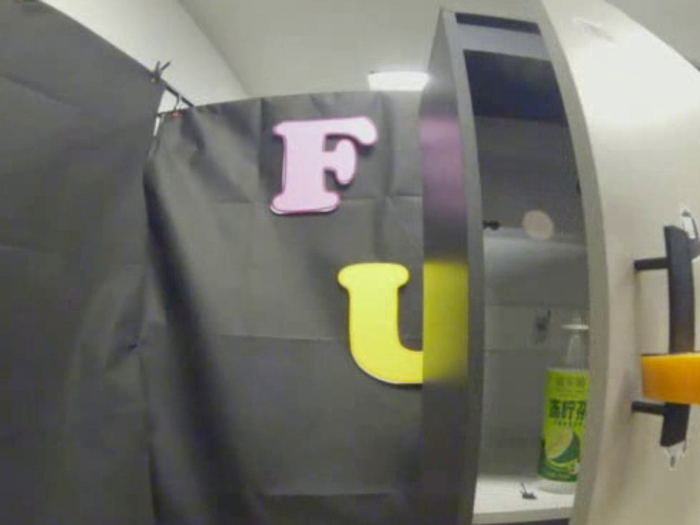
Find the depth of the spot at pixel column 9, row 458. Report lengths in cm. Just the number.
55.7
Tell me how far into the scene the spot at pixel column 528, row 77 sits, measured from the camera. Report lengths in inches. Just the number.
23.0
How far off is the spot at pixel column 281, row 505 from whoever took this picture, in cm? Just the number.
90.9
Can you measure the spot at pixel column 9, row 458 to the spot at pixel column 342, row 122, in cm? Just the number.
123.7
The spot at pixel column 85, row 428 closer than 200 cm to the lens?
yes
